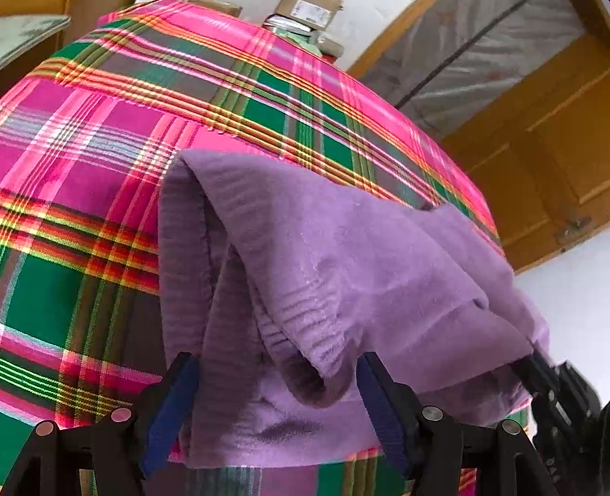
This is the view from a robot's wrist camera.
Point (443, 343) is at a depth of 16 centimeters.
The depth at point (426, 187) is 35 centimeters.
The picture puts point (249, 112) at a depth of 22 centimeters.
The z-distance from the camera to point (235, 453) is 10 centimeters.
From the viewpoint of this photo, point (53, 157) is 11 centimeters away.
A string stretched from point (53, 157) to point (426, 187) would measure 39 centimeters.
